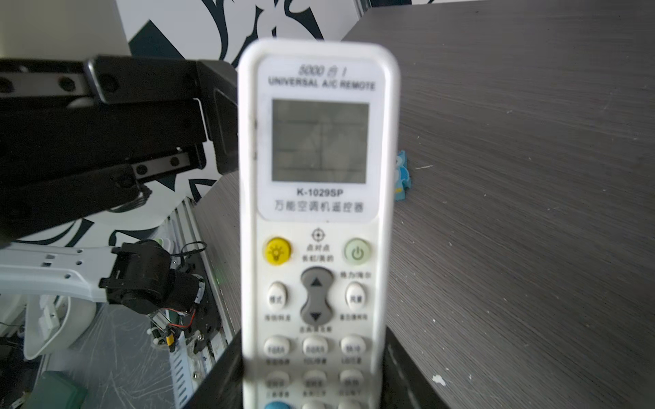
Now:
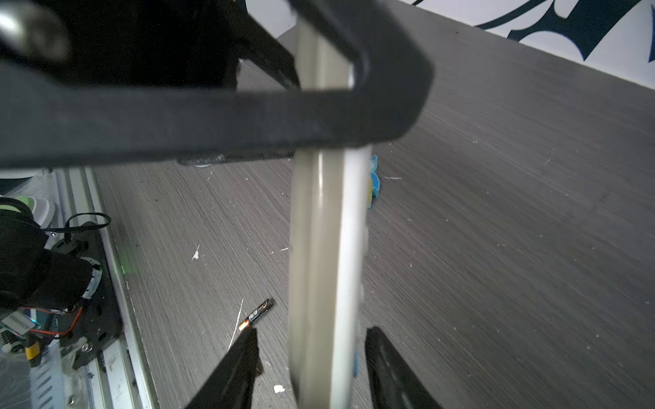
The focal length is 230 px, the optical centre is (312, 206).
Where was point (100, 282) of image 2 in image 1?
[204, 290]
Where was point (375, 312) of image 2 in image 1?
[419, 292]
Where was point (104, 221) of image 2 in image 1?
[203, 246]
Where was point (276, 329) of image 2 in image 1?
hidden
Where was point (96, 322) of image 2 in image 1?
[204, 320]
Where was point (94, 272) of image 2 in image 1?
[200, 284]
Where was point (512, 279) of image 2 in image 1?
[570, 242]
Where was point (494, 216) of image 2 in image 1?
[540, 181]
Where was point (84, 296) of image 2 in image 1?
[196, 301]
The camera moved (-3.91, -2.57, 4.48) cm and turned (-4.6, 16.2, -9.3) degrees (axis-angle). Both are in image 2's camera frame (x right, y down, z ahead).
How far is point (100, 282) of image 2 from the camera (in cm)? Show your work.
In image 1: (204, 290)
Lens distortion: small
Corrected for the turn = (204, 290) rotated by (4.6, -16.2, 9.3) degrees = (100, 257)
Disparity in y = 257 - 282 = -25 px
Pixels from centre = 257 - 206 = 51 px
Depth = (focal length · move down - pixels from centre · move ahead) / disparity = (230 · (-2.57) - 51 · 4.48) / (-25) = (-591.1 - 228.48) / (-25) = -819.58 / (-25) = 32.8 cm
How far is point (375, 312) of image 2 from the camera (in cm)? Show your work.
In image 1: (419, 292)
Lens distortion: small
Corrected for the turn = (419, 292) rotated by (4.6, -16.2, 9.3) degrees = (334, 275)
Disparity in x = 334 - 375 = -41 px
Pixels from centre = 334 - 312 = 22 px
Depth = (focal length · move right - pixels from centre · move ahead) / disparity = (230 · (-3.91) - 22 · 4.48) / (-41) = (-899.3 - 98.56) / (-41) = -997.86 / (-41) = 24.3 cm
